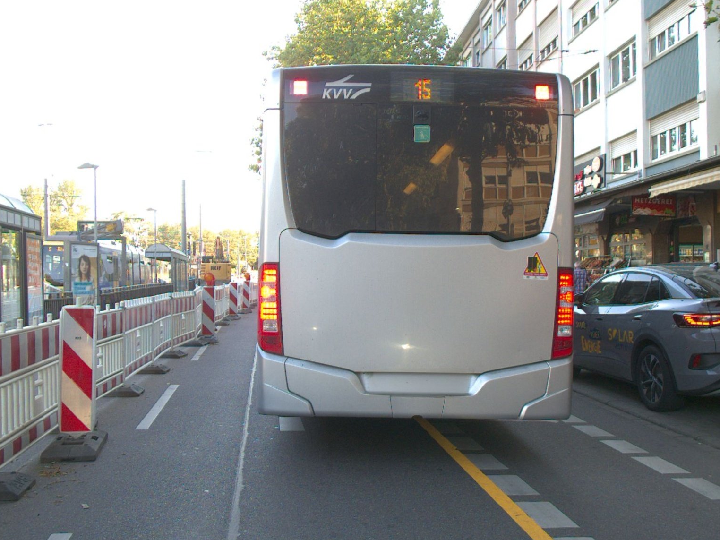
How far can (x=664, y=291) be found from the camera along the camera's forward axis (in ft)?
29.5

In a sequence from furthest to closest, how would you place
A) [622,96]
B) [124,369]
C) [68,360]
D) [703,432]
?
[622,96], [124,369], [703,432], [68,360]

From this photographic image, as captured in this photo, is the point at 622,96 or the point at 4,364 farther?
the point at 622,96

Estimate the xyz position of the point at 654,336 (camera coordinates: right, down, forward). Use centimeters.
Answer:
(337, 72, 881)

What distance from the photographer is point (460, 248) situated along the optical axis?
232 inches

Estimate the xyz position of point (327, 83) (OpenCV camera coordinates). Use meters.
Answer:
(-0.26, -1.38, 5.92)

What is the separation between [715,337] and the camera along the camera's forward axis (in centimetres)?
802

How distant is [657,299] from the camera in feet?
29.7

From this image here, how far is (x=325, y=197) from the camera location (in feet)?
19.1

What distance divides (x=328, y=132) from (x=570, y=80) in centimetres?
193

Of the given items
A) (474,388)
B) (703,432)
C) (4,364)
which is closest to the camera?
(4,364)

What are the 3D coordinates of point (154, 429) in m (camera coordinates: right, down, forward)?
(-1.98, 1.47, 7.31)

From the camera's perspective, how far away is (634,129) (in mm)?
24264

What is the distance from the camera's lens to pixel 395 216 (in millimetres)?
5858

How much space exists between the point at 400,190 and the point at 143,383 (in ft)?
19.4

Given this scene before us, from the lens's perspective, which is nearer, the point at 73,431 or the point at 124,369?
the point at 73,431

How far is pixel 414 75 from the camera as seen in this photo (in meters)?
5.91

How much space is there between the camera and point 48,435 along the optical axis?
6408mm

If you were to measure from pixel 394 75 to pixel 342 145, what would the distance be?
657 mm

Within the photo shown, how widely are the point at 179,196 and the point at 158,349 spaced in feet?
157

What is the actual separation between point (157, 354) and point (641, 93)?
17.1 meters

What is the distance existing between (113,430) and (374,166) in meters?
3.47
